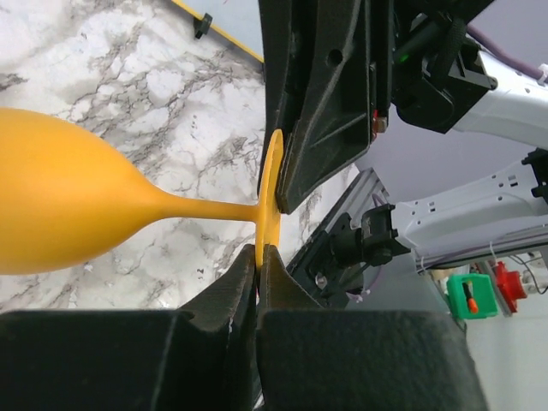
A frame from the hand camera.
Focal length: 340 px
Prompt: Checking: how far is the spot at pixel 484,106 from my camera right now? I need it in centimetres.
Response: Estimated at 28.3 cm.

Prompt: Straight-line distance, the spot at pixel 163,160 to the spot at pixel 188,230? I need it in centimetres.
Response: Estimated: 9.9 cm.

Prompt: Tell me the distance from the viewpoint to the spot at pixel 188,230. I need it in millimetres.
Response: Estimated at 438 mm.

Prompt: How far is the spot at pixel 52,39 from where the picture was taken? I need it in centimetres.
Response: The spot at pixel 52,39 sits about 38.7 cm away.

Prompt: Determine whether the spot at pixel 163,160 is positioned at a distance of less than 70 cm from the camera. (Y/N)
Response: Y.

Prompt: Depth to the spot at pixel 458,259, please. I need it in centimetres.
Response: Roughly 82.8 cm from the viewpoint.

